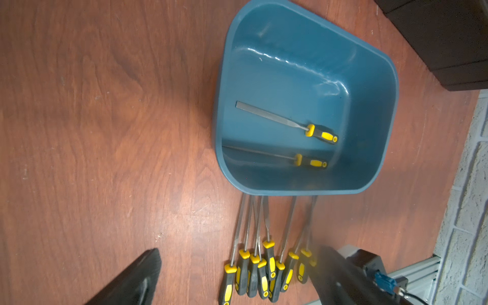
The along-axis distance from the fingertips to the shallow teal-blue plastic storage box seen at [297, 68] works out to 20.0 centimetres.
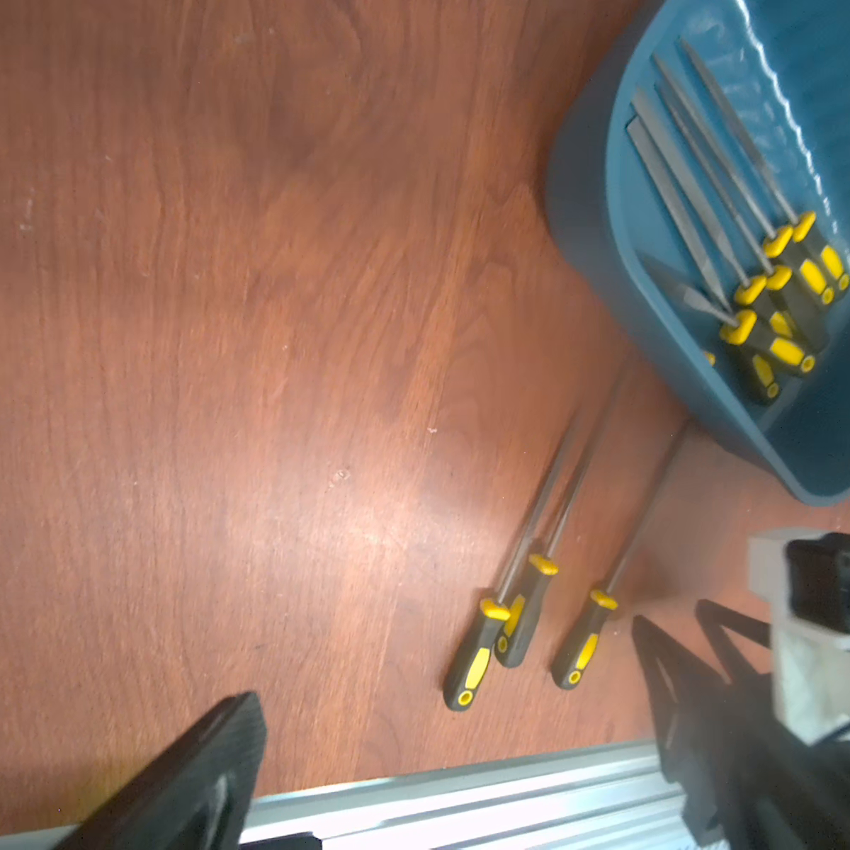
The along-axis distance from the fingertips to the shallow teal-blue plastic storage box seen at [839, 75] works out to 21.5 centimetres.
